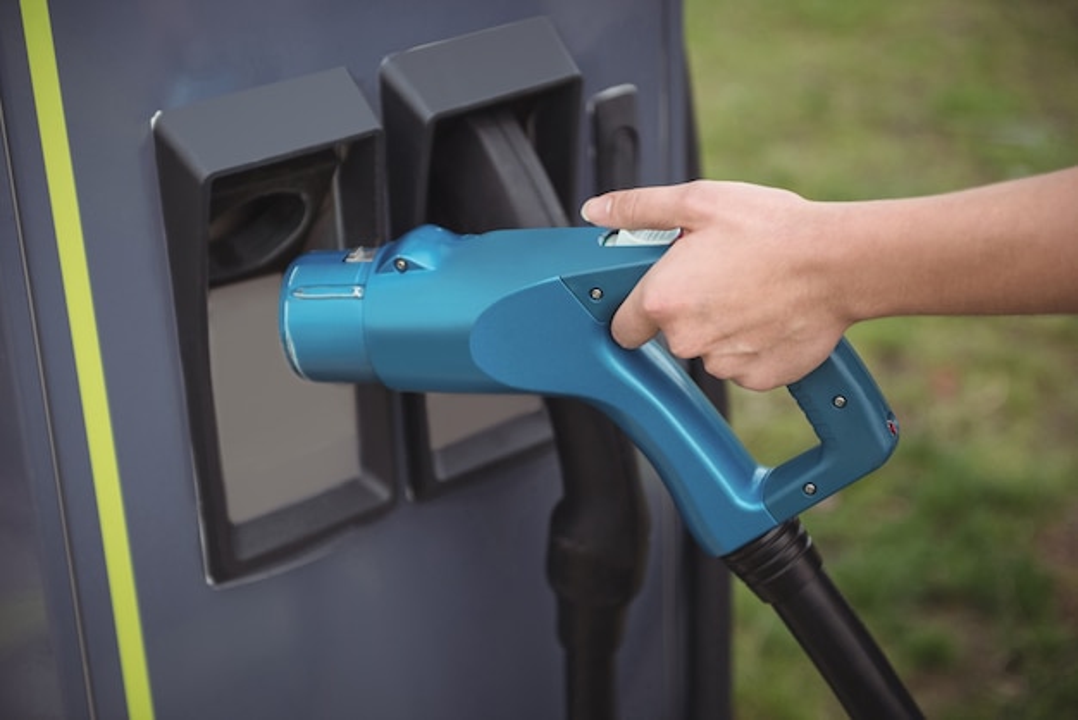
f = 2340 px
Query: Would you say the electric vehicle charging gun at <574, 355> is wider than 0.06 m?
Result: Yep.
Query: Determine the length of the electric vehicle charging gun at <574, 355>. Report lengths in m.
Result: Approximately 0.34 m.
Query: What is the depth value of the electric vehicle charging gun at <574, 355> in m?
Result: Approximately 1.29 m.
